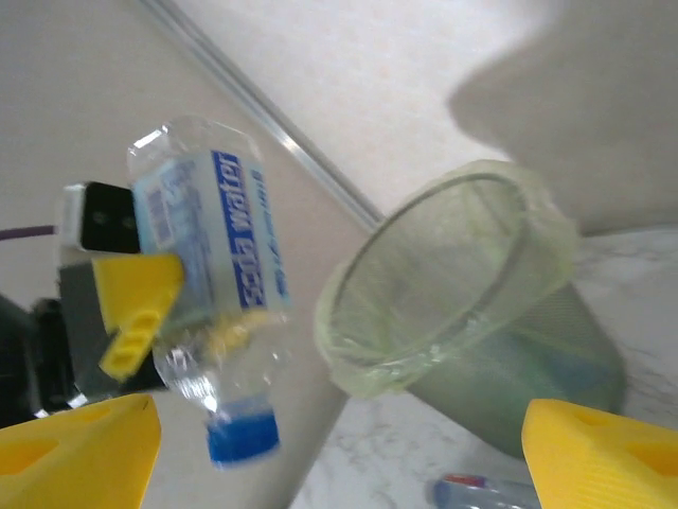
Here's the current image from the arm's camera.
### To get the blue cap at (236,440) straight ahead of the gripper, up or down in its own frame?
down

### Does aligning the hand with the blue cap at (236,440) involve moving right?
no

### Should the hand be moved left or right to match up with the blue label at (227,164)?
left

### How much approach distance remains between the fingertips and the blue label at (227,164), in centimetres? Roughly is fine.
12

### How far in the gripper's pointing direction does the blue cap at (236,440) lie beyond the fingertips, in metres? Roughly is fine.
0.07

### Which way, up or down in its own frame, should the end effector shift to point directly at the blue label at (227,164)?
up

